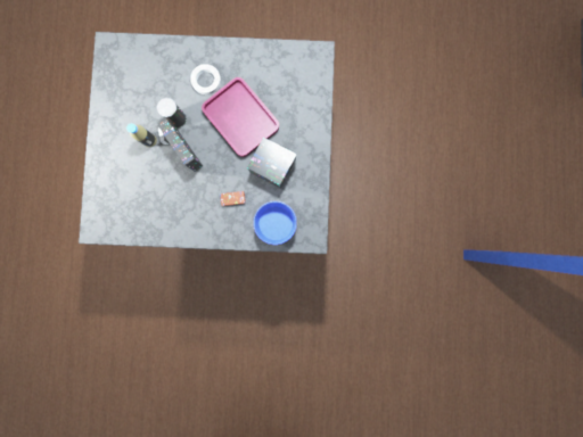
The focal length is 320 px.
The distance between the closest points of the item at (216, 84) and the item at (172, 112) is 3.9 in.
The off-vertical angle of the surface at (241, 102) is 90 deg.
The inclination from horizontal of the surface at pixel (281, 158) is 0 deg.
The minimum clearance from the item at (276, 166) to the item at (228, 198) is 2.9 in.
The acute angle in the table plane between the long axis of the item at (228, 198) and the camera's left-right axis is 7 deg.
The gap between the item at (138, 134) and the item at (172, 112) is 3.0 in.
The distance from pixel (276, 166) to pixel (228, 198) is 8.8 in.
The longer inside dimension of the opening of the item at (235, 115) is 9.4 in.
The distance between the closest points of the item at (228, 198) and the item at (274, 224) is 2.8 in.
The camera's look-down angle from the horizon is 87 deg.
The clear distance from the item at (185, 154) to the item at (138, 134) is 2.0 in.
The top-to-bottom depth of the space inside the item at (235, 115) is 0.9 in.
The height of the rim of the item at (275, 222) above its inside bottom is 2.7 in.
